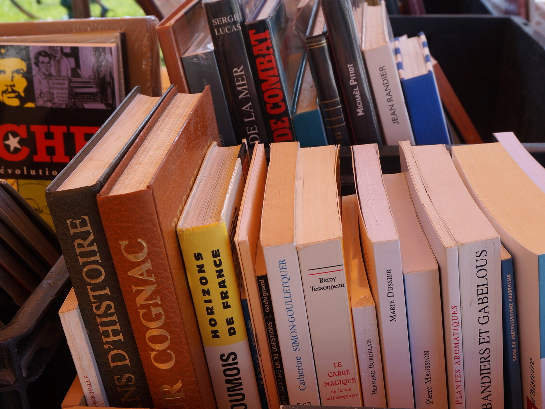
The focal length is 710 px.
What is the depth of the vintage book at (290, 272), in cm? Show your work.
Endpoints: (275, 143), (296, 405)
Real size ≈ 21.7 cm
Apparent size = √((296 - 275)² + (405 - 143)²) = 263 px
Distance from the camera = focal length × real size / apparent size = 710 × 21.7 / 263 = 58.6 cm
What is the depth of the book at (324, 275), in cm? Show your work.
Endpoints: (311, 147), (336, 406)
Real size ≈ 21.3 cm
Apparent size = √((336 - 311)² + (406 - 147)²) = 260 px
Distance from the camera = focal length × real size / apparent size = 710 × 21.3 / 260 = 58.2 cm
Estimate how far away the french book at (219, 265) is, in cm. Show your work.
Endpoints: (210, 146), (228, 408)
Real size ≈ 21.6 cm
Apparent size = √((228 - 210)² + (408 - 146)²) = 263 px
Distance from the camera = focal length × real size / apparent size = 710 × 21.6 / 263 = 58.3 cm
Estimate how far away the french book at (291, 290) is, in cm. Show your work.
Endpoints: (273, 143), (296, 403)
Real size ≈ 21.6 cm
Apparent size = √((296 - 273)² + (403 - 143)²) = 261 px
Distance from the camera = focal length × real size / apparent size = 710 × 21.6 / 261 = 58.8 cm
